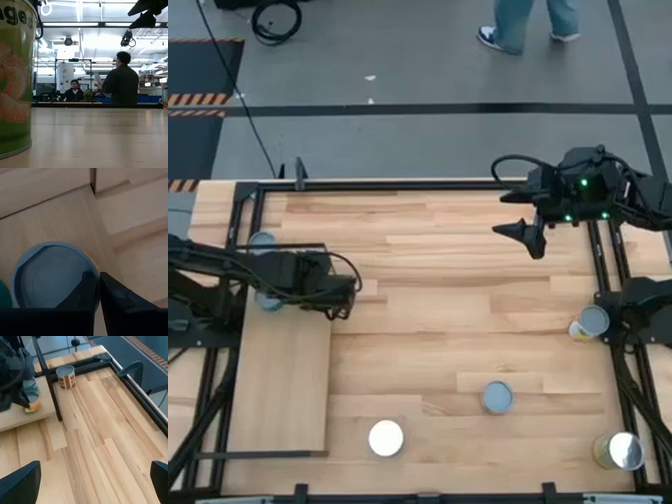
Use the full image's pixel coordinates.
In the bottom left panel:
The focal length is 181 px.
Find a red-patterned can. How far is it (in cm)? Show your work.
Pixel: (66, 376)
Edges: (64, 366), (67, 388)
Apparent span = √((67 − 64)² + (388 − 366)²) = 22 px
Actual span ≈ 8.1 cm
Depth = focal length × actual span ÷ apparent span = 181 × 8.1 ÷ 22 = 66.6 cm
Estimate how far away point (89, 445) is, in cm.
48.8
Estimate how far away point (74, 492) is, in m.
0.412
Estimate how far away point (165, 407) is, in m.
1.683
